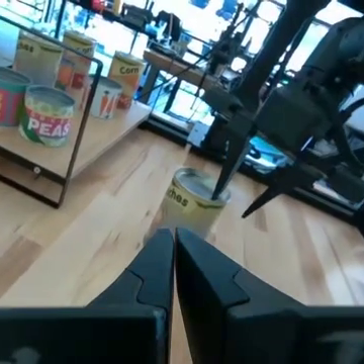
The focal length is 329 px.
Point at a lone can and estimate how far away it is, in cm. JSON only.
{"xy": [193, 197], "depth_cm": 34.4}
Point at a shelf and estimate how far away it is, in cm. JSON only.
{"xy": [118, 127], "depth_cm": 57.5}
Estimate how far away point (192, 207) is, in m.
0.35
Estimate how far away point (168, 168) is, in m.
0.62
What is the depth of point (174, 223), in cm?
36.9
